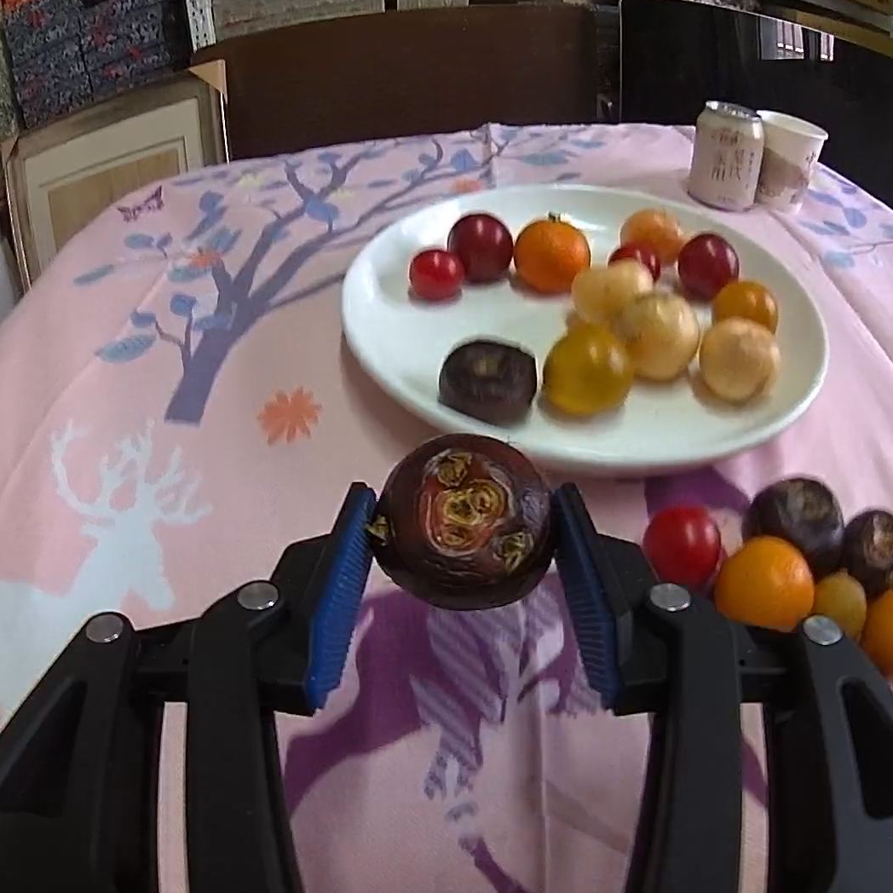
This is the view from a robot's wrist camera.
Across, is the dark fruit @ [462, 513] bigger than 2 cm?
Answer:
yes
From the camera, how far is the paper cup @ [793, 143]?
Answer:
roughly 36.7 cm
Is the dark fruit @ [462, 513] nearer to the camera than the white plate @ [400, 340], or the other way round?
Answer:
the dark fruit
